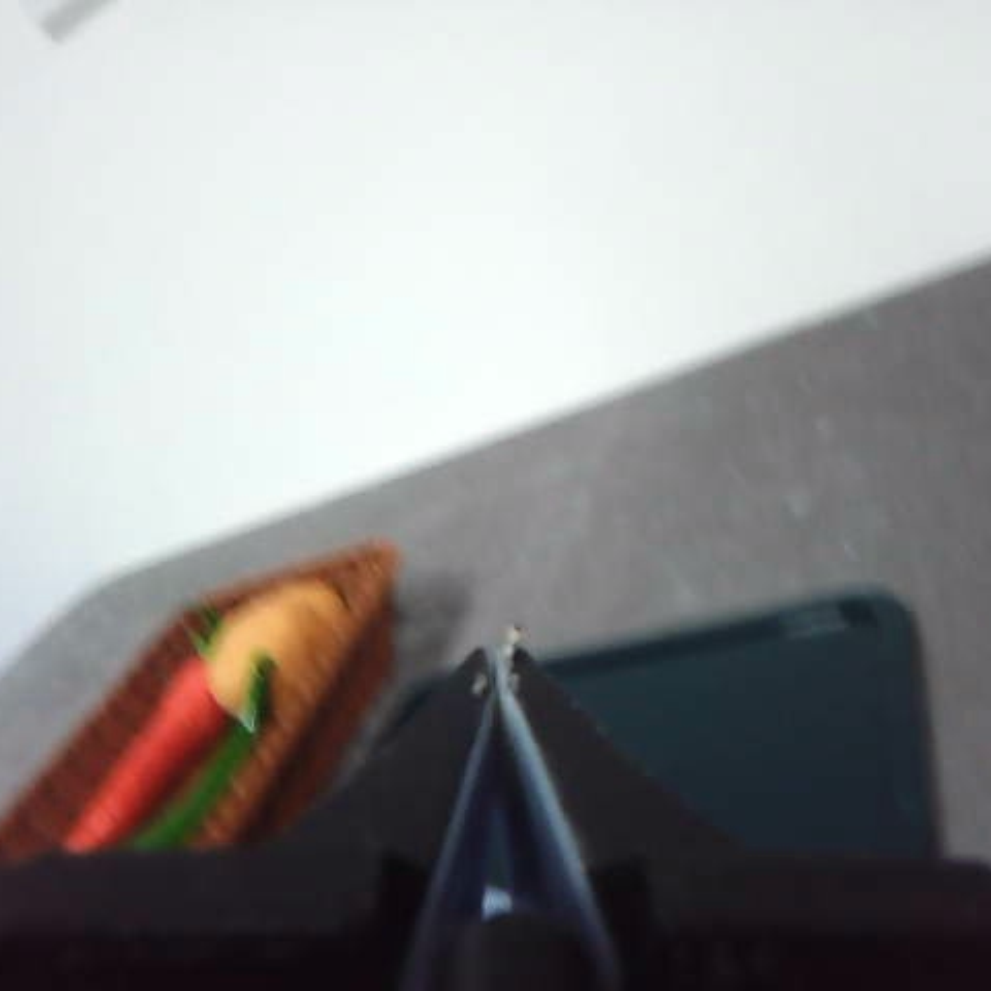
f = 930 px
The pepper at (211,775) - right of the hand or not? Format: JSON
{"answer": false}
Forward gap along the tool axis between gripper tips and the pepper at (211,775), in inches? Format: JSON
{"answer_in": 11.8}
